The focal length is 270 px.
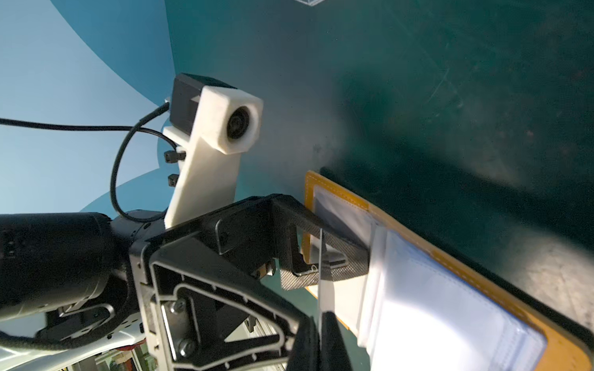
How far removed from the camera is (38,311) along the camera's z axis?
166mm

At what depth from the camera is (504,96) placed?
0.091 metres

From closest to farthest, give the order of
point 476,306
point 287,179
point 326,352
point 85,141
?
point 326,352
point 476,306
point 287,179
point 85,141

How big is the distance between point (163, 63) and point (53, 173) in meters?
0.307

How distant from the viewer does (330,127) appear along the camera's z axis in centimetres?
17.5

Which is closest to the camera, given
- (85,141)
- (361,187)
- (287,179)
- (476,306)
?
(476,306)

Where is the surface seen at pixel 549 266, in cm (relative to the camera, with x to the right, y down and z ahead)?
(8.9, 2.7, 9.1)

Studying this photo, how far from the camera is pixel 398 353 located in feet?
0.509

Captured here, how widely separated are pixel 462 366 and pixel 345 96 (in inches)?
5.56

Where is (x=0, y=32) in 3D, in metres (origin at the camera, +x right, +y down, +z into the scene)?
(-0.488, -0.236, 0.453)

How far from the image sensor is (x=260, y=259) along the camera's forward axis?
0.606 ft

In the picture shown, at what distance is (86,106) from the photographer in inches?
21.58

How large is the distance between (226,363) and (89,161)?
2.102 ft

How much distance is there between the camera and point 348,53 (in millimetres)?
148

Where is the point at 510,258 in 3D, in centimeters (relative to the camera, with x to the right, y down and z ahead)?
(8.3, 2.6, 10.1)

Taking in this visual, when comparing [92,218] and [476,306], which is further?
[92,218]

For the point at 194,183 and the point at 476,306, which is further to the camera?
the point at 194,183

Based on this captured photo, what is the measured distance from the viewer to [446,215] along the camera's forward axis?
4.71 inches

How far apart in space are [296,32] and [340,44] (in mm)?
47

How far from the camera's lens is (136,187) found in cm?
66.7

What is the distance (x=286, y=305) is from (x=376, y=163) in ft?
0.278

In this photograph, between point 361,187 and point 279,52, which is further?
point 279,52

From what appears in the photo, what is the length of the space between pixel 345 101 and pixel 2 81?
2.086 feet
